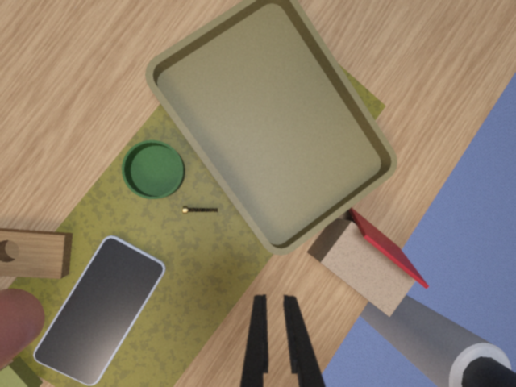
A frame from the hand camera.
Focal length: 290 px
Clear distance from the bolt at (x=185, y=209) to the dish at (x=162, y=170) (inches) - 0.7 in
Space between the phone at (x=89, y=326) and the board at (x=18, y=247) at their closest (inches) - 0.5 in
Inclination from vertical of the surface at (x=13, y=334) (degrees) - 0 degrees
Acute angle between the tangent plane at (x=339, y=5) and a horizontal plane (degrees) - 0 degrees
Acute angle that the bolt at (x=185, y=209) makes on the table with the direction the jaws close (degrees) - 0 degrees
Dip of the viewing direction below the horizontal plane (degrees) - 82 degrees
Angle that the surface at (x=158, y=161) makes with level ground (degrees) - 0 degrees
